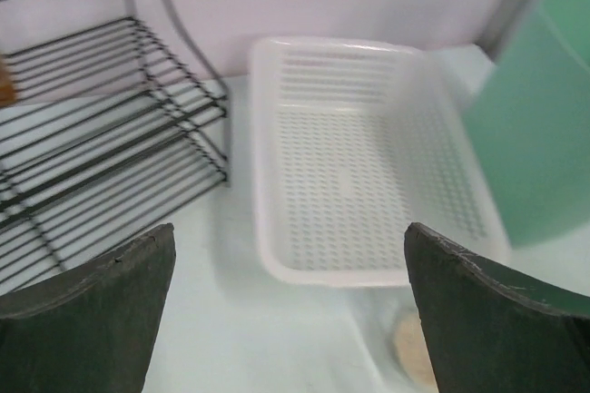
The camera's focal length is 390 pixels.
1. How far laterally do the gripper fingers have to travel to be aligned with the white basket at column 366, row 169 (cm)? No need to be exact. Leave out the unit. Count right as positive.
11
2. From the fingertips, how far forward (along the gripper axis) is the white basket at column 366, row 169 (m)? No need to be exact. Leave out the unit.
0.30
